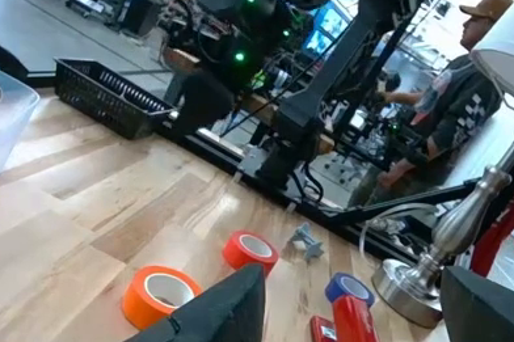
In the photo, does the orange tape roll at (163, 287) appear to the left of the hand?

yes

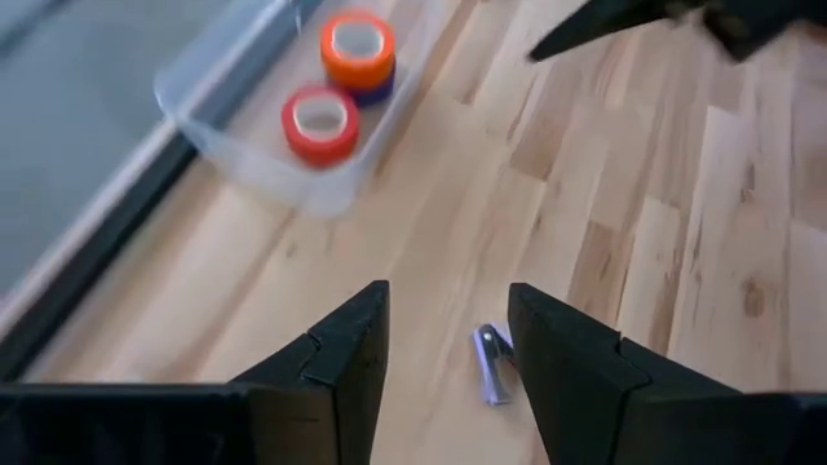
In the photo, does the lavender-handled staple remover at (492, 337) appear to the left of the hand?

no

